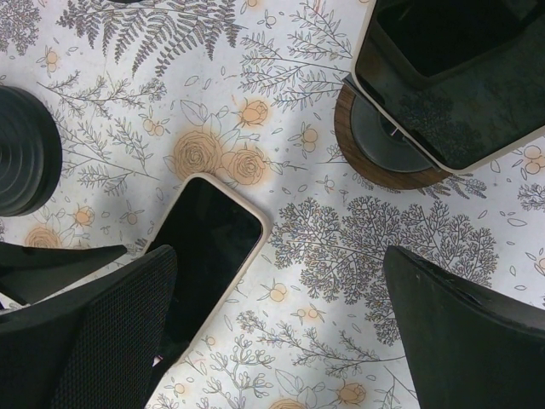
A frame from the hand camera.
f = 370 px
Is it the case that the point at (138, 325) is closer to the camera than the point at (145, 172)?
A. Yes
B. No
A
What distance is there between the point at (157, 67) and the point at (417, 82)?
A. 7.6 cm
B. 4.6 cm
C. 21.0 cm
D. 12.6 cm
C
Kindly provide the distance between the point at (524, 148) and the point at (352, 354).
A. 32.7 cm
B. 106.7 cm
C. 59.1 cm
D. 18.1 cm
D
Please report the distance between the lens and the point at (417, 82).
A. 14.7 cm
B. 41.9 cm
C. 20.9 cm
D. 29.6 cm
A
